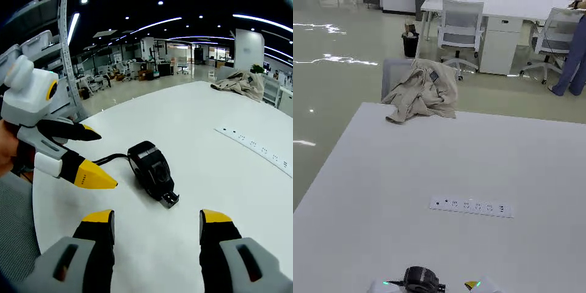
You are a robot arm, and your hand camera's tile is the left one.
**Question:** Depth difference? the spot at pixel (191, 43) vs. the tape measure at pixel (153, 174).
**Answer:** Close to 427.2 cm.

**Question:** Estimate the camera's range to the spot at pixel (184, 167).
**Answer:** It's roughly 26.9 cm from the lens.

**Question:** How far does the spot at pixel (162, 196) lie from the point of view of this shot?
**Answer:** It's roughly 20.8 cm from the lens.

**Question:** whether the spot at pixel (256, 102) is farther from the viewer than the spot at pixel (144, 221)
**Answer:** Yes

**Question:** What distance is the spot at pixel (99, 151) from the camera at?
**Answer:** The camera is 35.0 cm from the spot at pixel (99, 151).

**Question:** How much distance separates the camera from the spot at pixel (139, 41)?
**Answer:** Depth: 477.3 cm.

